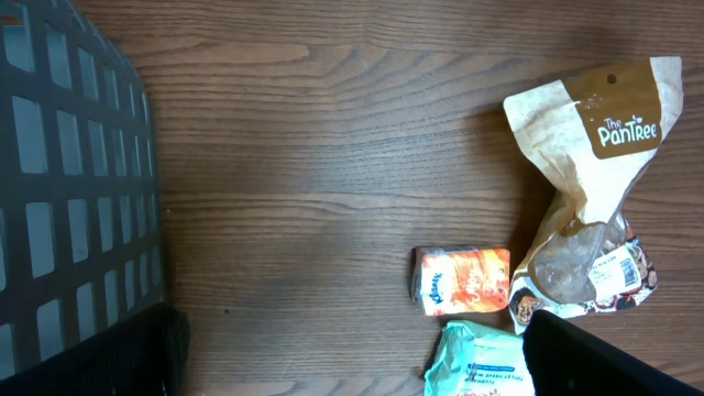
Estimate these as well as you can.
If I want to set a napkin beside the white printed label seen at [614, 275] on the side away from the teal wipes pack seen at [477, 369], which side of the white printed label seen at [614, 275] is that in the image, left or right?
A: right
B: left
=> A
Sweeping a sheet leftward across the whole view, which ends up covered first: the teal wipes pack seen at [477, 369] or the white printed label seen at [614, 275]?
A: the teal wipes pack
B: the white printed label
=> B
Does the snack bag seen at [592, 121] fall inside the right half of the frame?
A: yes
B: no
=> A
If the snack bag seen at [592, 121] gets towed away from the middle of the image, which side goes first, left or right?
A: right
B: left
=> A
